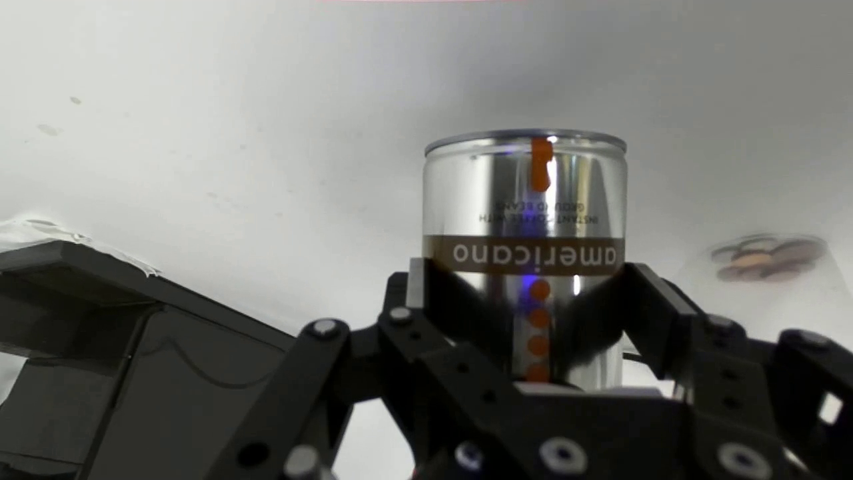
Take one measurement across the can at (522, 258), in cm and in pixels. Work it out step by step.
Physical size ≈ 6.6 cm
Opposite edges: (424, 257), (623, 260)
Size in pixels = √((623 − 424)² + (260 − 257)²) = 199 px
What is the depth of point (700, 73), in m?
0.174
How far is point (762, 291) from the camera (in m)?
0.265
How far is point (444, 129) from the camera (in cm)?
21.5
